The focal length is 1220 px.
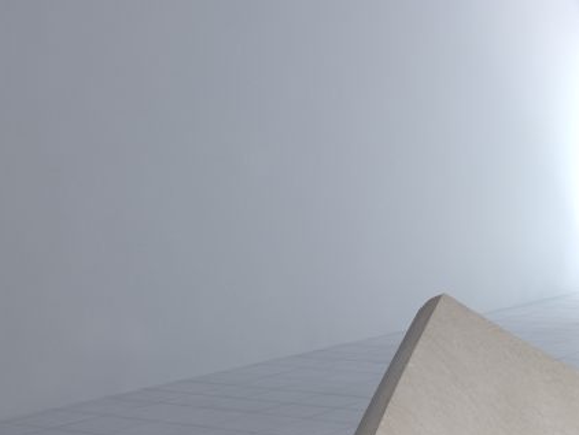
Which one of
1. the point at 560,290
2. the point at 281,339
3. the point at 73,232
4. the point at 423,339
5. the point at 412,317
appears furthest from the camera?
the point at 560,290

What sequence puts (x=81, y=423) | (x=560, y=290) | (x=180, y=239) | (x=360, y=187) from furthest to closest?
(x=560, y=290) → (x=360, y=187) → (x=180, y=239) → (x=81, y=423)

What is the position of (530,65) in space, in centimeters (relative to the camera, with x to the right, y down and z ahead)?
(172, -109, 859)

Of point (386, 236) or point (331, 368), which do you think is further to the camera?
point (386, 236)

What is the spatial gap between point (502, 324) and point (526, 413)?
6.00 meters

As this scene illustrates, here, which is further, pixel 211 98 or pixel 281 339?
pixel 281 339

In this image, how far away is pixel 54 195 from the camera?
5049 millimetres

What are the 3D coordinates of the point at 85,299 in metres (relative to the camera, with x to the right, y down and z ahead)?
(-0.84, 0.34, 5.18)

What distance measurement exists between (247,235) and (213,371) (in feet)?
2.27

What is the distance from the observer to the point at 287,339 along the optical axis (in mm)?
6293

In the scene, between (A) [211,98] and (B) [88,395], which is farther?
(A) [211,98]

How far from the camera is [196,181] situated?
5.74 m

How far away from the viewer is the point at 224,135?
19.3 ft

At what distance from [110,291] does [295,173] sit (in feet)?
4.69

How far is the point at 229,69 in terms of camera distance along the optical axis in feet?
19.4

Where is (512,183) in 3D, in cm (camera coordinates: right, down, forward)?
(155, -24, 836)

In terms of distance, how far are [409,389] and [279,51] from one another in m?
5.00

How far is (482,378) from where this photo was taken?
4.70ft

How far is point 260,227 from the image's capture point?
6.12 meters

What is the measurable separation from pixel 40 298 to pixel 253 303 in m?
1.35

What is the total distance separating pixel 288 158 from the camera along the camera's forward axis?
20.7 feet

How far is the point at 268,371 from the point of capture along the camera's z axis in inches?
229

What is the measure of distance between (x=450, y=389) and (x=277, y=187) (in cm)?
485
